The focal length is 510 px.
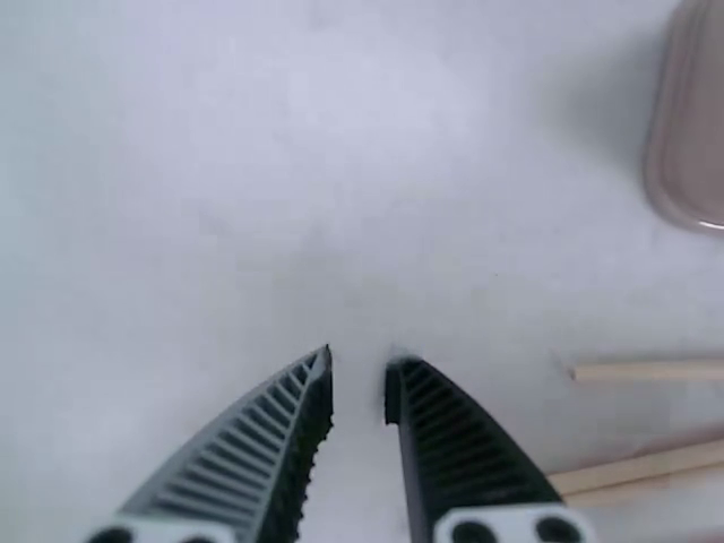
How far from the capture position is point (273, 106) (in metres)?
0.14

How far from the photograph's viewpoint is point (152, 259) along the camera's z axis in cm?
14.2

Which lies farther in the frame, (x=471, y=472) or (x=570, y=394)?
(x=570, y=394)

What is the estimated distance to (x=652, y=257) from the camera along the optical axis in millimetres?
144

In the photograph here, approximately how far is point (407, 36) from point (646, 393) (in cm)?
11.9

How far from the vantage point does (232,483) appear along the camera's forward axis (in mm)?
90

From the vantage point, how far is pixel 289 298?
0.14 metres

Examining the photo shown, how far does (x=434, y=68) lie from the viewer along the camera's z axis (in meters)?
0.14

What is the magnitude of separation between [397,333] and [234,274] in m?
0.05

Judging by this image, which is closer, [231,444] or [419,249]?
[231,444]

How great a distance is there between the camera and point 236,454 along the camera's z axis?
97mm

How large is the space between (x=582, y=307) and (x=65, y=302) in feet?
0.47

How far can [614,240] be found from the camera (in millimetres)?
143

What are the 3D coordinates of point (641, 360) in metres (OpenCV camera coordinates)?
(0.082, 0.027, 0.146)

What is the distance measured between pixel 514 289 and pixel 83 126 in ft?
0.41

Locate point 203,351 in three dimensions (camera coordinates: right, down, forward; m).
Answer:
(-0.042, 0.024, 0.145)

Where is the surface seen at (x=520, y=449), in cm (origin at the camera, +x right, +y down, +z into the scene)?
(3.2, 3.4, 9.6)

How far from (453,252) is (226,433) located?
76 mm

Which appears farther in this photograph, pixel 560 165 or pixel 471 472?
pixel 560 165

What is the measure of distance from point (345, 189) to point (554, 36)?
6.9cm

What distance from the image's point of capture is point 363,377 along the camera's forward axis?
14.5 cm
